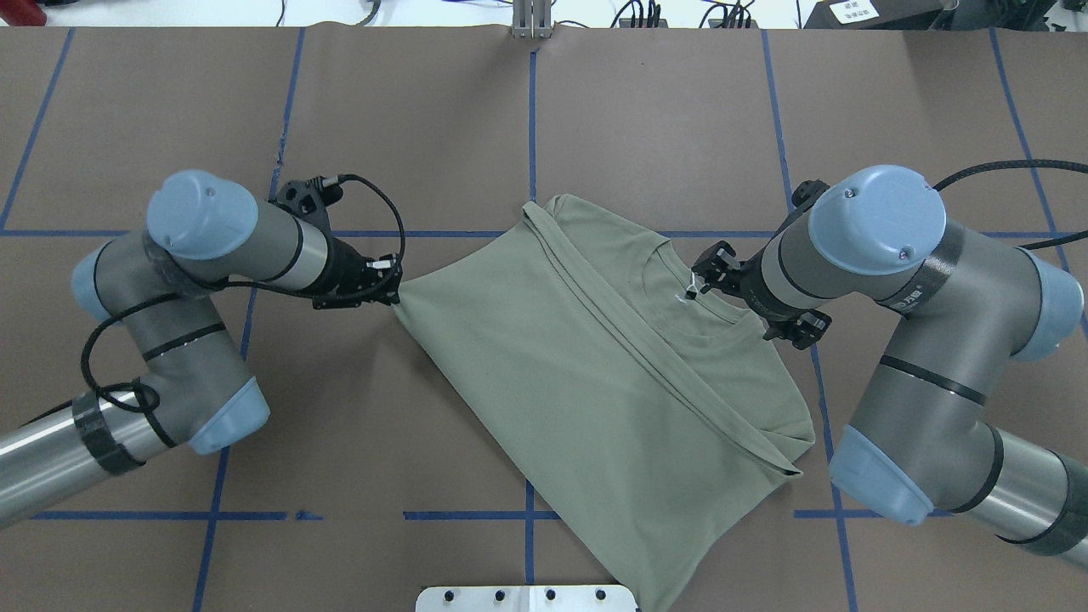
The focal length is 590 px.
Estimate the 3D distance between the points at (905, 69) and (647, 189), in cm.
52.5
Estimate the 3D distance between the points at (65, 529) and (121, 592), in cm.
11.1
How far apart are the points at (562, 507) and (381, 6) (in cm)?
102.8
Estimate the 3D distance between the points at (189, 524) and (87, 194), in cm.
54.3
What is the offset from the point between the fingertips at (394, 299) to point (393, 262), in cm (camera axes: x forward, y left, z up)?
-9.5, -2.3, 4.4
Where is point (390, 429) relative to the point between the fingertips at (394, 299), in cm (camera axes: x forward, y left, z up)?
-1.2, 0.2, -17.4
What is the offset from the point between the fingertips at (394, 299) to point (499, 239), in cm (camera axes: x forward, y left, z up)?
7.7, -13.6, 9.0
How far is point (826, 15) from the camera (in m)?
1.11
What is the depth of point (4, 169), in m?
0.93
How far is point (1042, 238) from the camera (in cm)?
90.1
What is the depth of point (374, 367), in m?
0.82
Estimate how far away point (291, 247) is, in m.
0.57
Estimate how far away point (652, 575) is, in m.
0.71
